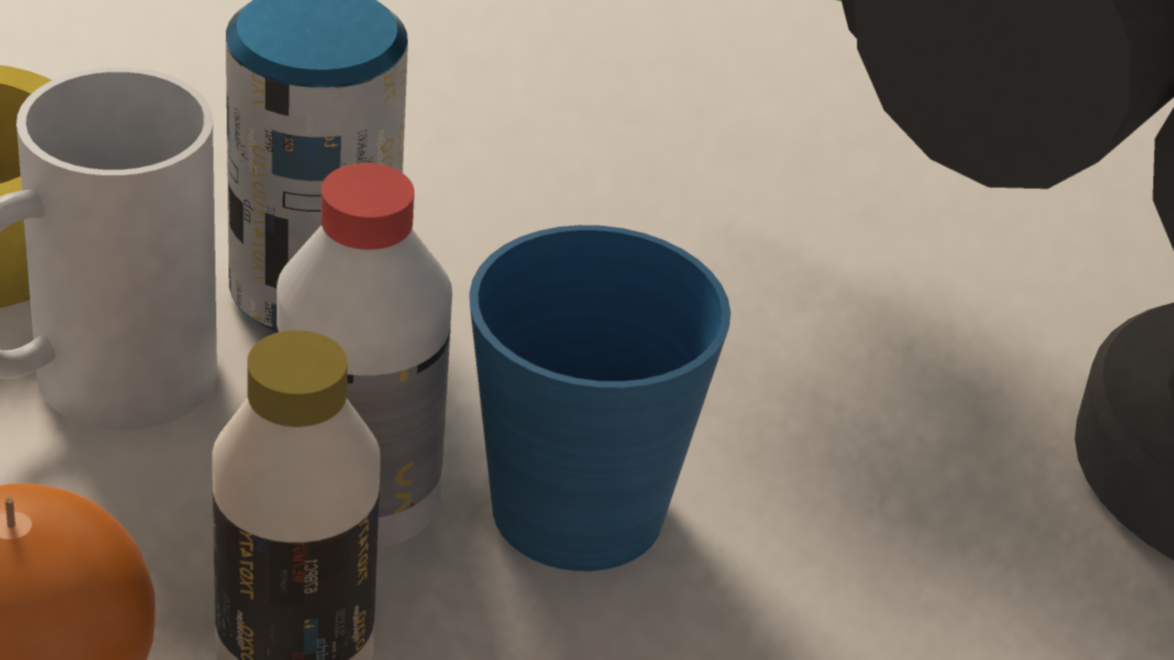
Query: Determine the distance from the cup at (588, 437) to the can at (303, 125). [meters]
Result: 0.166 m
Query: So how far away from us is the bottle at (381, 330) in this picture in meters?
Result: 0.788 m
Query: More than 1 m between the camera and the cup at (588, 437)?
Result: no
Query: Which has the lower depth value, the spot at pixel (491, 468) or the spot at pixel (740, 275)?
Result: the spot at pixel (491, 468)
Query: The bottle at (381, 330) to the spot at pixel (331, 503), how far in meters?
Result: 0.075 m
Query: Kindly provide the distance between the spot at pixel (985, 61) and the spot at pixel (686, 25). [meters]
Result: 0.354 m
